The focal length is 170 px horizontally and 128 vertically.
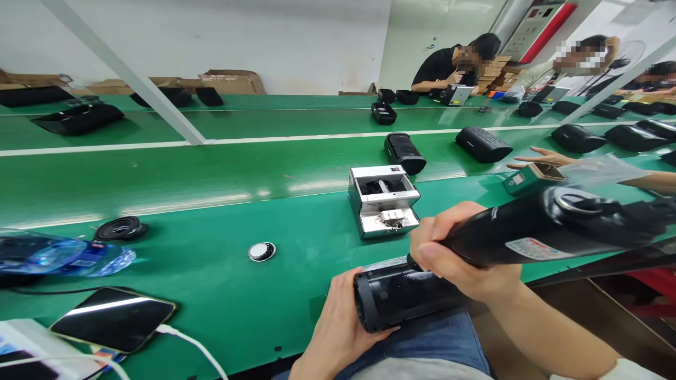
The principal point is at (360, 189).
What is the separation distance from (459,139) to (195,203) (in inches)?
41.05

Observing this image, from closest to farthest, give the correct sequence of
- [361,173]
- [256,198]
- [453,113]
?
[361,173] < [256,198] < [453,113]

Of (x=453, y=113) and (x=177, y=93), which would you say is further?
(x=453, y=113)

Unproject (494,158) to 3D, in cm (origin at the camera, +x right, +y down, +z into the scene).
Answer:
(54.4, -16.7, 67.4)

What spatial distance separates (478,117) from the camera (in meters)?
1.62

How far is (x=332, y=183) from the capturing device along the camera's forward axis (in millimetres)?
529

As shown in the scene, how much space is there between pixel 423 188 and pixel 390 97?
1.16 meters

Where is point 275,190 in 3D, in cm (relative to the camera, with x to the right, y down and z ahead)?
(-25.7, 0.4, 50.0)

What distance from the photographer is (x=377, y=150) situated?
721mm

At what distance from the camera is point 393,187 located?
0.43 metres

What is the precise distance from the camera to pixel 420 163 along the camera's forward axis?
1.811 ft

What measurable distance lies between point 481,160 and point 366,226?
0.66 meters

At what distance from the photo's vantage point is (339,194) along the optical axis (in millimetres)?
495

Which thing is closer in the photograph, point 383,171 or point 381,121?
point 383,171

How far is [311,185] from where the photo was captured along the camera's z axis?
51.9 centimetres

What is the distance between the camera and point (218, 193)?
0.49m

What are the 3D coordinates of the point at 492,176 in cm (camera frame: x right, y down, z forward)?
(50.4, -6.7, 63.3)

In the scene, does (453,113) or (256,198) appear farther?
(453,113)

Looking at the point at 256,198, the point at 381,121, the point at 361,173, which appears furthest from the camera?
the point at 381,121

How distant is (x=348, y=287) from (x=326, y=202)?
26.9 cm

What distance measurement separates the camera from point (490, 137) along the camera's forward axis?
678 mm

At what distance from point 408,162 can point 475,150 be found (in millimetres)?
380

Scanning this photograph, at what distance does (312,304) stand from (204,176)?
23.10 inches
